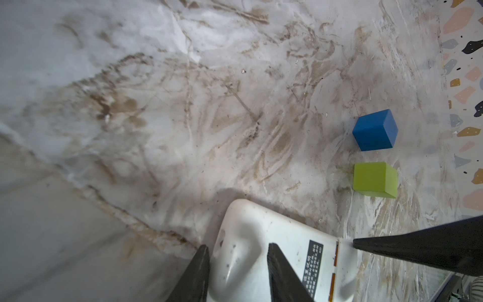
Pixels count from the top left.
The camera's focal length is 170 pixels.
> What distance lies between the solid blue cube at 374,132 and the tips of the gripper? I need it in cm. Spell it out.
nineteen centimetres
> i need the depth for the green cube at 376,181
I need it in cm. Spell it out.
eighteen centimetres
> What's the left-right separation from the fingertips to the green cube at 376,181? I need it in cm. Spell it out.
right by fourteen centimetres
